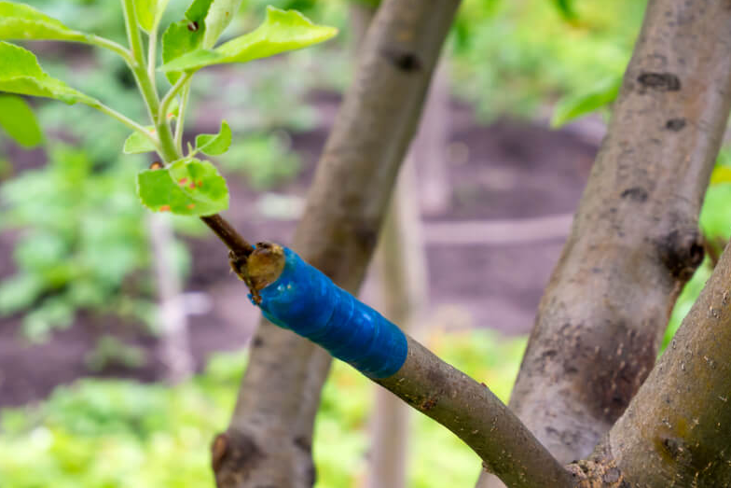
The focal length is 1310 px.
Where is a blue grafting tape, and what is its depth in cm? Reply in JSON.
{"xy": [334, 318], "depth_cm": 40.0}
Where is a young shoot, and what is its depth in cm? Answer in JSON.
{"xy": [138, 28], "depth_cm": 41.5}
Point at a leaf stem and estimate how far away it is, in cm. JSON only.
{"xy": [136, 35], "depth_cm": 40.8}
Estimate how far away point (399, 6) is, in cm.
73.8
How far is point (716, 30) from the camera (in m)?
0.591
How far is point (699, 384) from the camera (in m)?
0.444
